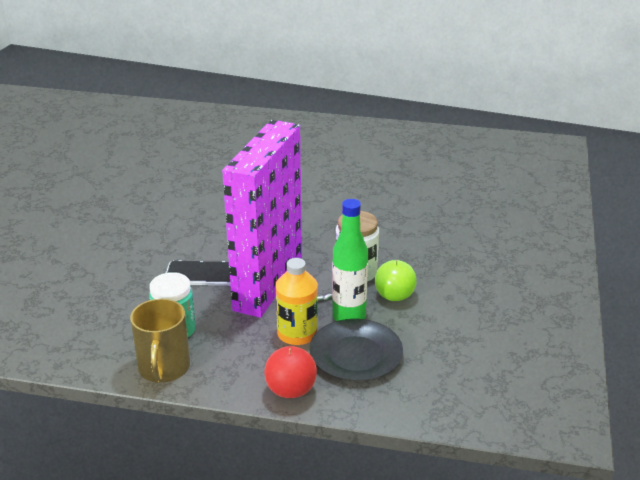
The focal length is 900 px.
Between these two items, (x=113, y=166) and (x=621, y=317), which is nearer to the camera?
(x=113, y=166)

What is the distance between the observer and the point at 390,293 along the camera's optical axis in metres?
1.592

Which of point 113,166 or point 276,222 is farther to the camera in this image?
point 113,166

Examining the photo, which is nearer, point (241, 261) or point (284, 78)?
point (241, 261)

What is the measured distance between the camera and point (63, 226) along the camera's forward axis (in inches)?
72.29

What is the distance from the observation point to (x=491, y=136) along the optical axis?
85.37 inches

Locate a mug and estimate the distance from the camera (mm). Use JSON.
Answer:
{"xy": [163, 346], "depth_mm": 1408}

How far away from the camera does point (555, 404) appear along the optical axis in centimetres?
140.6

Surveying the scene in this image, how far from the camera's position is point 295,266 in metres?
1.467

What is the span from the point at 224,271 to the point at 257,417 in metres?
0.381

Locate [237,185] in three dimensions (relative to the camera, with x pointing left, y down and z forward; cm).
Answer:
(13.3, -8.8, 144.9)

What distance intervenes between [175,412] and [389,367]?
1.149 feet

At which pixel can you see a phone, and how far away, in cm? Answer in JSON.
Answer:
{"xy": [202, 272], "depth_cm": 168.8}

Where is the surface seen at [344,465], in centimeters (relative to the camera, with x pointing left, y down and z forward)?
(-6.0, 55.3, 219.9)

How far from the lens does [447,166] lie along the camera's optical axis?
6.708ft

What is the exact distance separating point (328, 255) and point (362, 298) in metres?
0.219

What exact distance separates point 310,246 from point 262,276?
24.2cm

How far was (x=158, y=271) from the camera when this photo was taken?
170.5 cm

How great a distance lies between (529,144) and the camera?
213.4 centimetres
